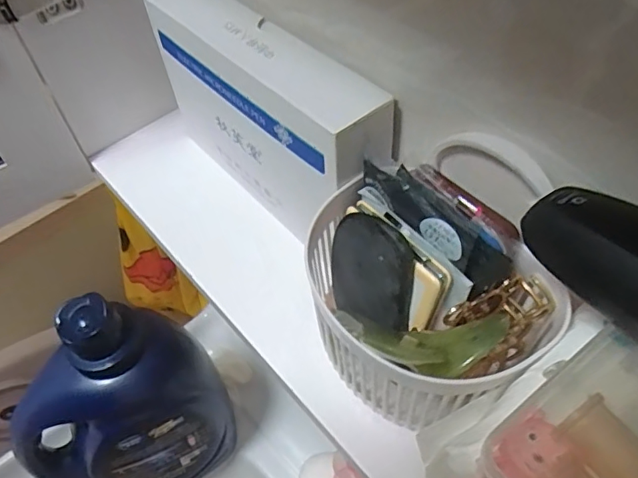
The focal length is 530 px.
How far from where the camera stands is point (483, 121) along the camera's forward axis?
0.24m

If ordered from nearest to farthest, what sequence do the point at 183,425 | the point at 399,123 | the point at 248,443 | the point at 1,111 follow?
the point at 399,123 < the point at 1,111 < the point at 183,425 < the point at 248,443

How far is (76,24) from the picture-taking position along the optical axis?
349 millimetres

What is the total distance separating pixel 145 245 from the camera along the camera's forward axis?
2.207 feet

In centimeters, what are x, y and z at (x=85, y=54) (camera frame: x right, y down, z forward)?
(-16.8, -13.2, 37.2)

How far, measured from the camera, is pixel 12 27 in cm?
30.8

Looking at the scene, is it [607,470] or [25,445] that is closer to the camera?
[607,470]

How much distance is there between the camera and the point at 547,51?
20.2 cm

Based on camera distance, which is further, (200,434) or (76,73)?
(200,434)

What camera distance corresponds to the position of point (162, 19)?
32.9 centimetres

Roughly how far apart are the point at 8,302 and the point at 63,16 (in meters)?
0.62

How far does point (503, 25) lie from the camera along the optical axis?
0.696 ft

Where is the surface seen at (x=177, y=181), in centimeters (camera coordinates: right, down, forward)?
(-11.7, -4.8, 43.1)

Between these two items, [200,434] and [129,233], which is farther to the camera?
[129,233]

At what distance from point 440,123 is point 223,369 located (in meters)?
0.49

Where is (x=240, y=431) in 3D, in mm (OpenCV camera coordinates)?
(-95, 232, 631)

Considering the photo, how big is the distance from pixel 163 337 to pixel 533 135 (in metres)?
0.36

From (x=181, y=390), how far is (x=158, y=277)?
27.2cm

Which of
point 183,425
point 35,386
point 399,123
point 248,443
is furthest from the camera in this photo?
point 248,443

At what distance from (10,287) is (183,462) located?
1.530ft

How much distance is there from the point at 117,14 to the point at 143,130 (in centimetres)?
9.7

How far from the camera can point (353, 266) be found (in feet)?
0.89

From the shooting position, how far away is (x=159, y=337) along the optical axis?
46.1 centimetres
